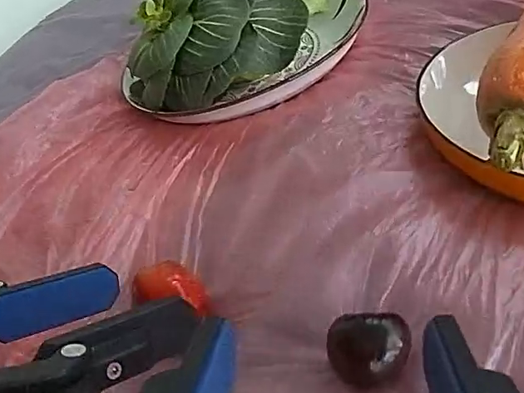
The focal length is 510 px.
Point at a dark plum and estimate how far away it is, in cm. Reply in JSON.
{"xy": [370, 350], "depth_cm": 15.9}
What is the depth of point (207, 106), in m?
0.30
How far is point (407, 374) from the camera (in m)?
0.16
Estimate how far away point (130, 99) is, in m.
0.34
